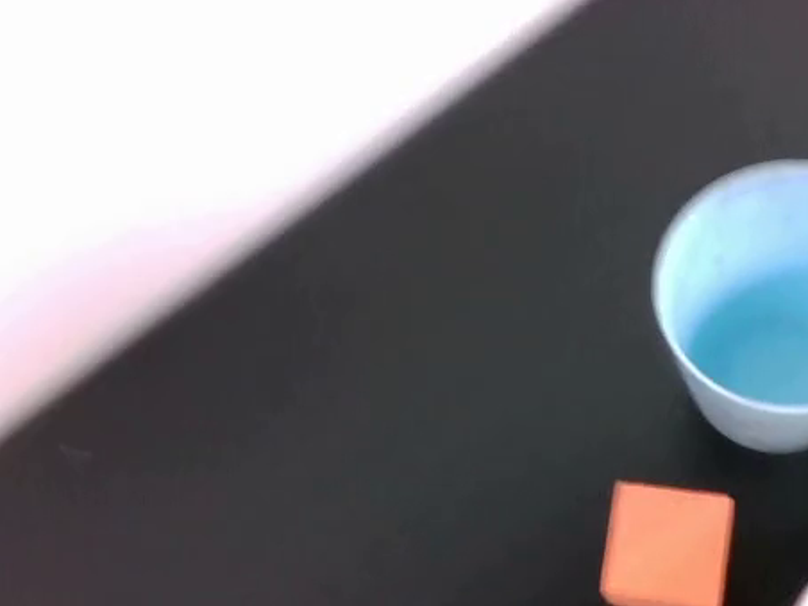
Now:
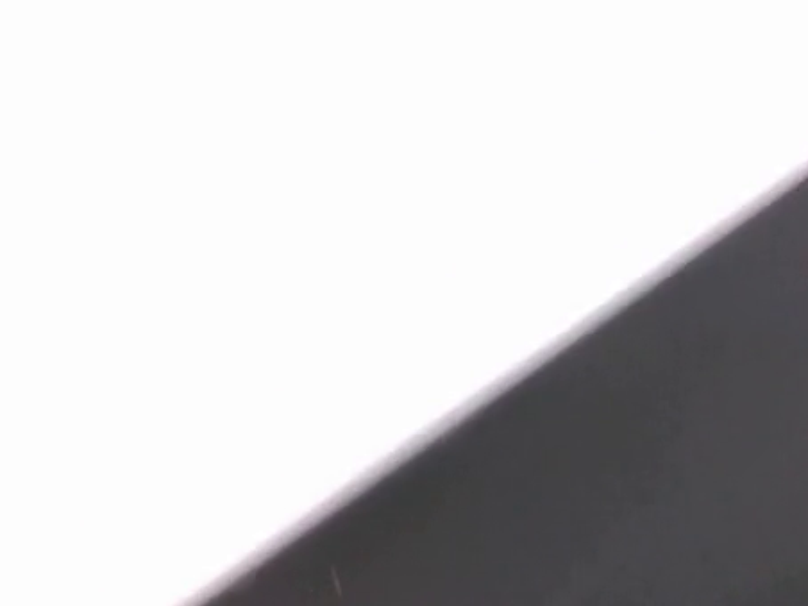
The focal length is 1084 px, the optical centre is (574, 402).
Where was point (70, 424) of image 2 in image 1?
out of view
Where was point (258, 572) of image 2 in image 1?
out of view
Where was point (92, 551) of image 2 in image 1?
out of view
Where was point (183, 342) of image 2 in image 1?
out of view
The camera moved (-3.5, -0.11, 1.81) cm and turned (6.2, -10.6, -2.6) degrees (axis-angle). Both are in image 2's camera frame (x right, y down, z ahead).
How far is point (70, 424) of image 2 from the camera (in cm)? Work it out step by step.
Match in image 1: out of view, so can't triangulate
Depth ≈ 39.0 cm
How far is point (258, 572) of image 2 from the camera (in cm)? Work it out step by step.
Match in image 1: out of view, so can't triangulate
Depth ≈ 43.5 cm
